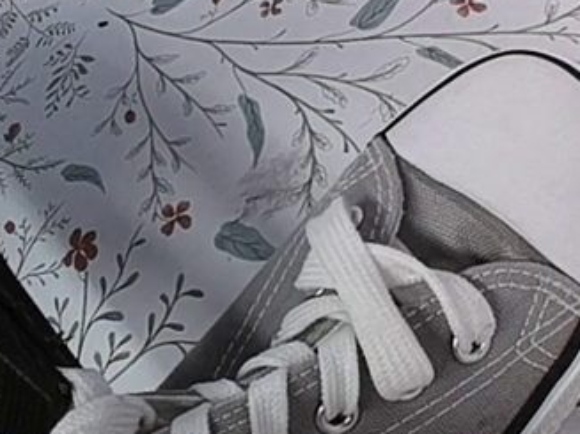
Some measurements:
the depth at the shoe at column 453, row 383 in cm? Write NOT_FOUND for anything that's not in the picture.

12.6 centimetres.

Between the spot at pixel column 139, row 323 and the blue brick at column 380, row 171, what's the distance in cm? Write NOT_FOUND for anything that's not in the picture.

NOT_FOUND

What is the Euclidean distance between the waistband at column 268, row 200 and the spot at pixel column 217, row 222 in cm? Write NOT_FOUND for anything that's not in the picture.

NOT_FOUND

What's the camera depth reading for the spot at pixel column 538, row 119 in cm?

14.2 centimetres.

